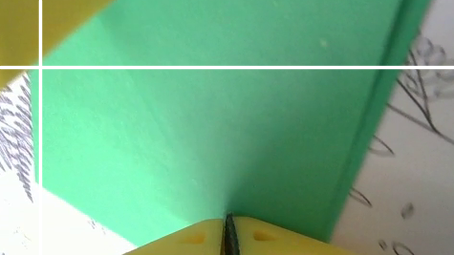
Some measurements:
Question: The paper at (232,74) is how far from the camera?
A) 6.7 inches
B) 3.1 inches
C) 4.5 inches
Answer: B) 3.1 inches

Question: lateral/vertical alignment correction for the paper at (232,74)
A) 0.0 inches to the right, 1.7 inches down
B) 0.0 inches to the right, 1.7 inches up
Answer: B) 0.0 inches to the right, 1.7 inches up

